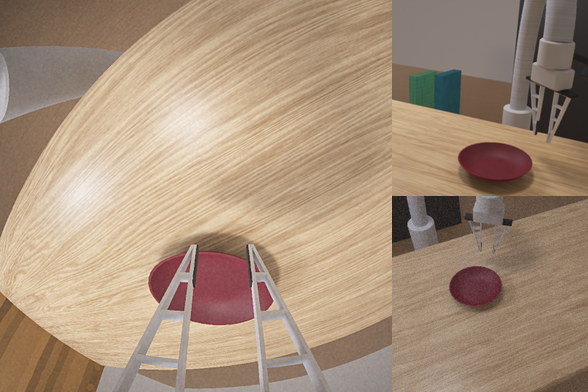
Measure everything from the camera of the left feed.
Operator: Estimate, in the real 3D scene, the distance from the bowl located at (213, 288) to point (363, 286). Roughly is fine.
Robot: 0.21 m
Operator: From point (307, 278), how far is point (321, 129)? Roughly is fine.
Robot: 0.18 m
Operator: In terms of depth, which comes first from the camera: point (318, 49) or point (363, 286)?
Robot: point (318, 49)
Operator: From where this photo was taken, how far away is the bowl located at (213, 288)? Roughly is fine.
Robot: 0.26 m
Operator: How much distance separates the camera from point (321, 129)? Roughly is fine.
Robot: 0.15 m
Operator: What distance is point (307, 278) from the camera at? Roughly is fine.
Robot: 0.24 m
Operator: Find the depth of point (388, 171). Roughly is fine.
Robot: 0.15 m
